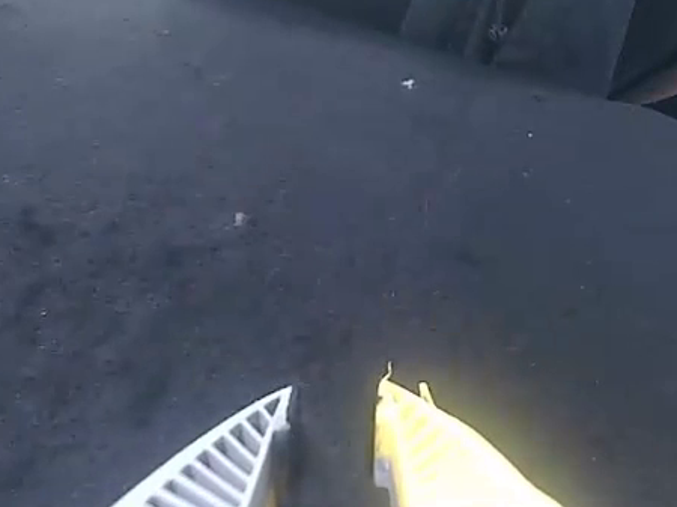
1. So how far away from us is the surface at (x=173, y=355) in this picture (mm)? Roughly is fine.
249 millimetres.
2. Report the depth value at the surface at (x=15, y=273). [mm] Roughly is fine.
270 millimetres.
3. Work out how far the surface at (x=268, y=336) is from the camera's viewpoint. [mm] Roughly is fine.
259 millimetres.
